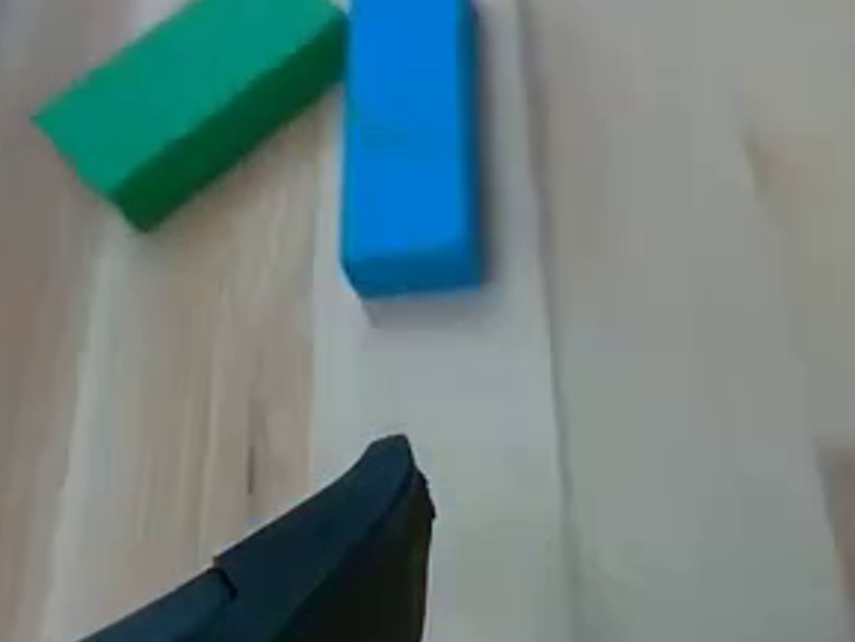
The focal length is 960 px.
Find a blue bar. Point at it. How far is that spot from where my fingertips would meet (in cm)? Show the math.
Where the fingertips would meet: at (648, 494), depth ≈ 11.0 cm
Blue bar: at (409, 181), depth ≈ 17.6 cm
Forward = object depth - fingertip depth = 17.6 - 11.0 = 6.6 cm
Right of the fingertips ≈ -3.8 cm
Down from the fingertips ≈ -4.6 cm
Total distance = √(forward² + right² + down²) = √(6.6² + (-3.8)² + (-4.6)²) = 8.9 cm
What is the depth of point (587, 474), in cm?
16.3
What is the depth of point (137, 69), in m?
0.19
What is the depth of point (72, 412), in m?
0.17
